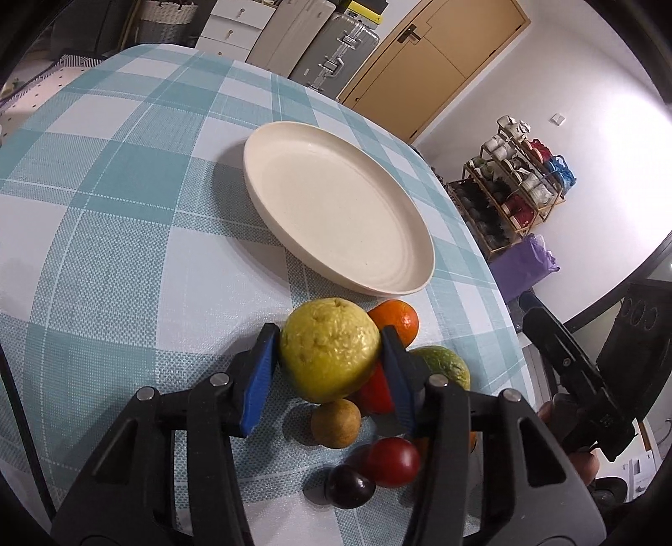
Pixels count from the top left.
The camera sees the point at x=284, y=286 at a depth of 6.9in.
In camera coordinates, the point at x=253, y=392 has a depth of 2.9in.
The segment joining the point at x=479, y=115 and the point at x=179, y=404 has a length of 127.1in.
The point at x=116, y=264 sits 4.4in from the camera.
